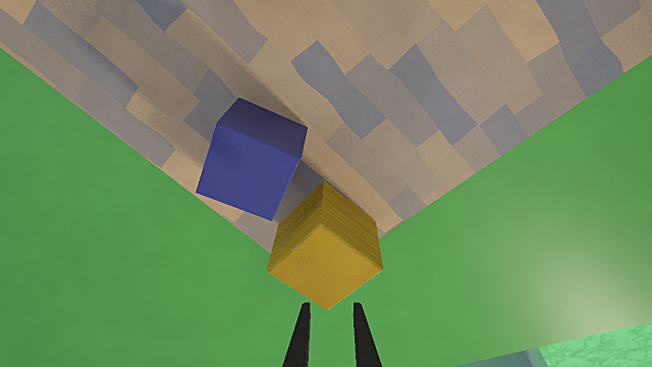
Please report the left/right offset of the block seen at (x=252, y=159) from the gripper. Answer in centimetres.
3.4 centimetres to the left

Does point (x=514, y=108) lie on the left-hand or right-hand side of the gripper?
Right

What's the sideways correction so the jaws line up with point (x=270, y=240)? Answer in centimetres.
3.8 centimetres to the left

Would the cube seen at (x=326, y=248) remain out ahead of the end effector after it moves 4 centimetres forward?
No

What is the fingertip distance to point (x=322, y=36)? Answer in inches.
4.6 inches

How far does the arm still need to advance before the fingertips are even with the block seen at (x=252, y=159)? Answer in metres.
0.033 metres

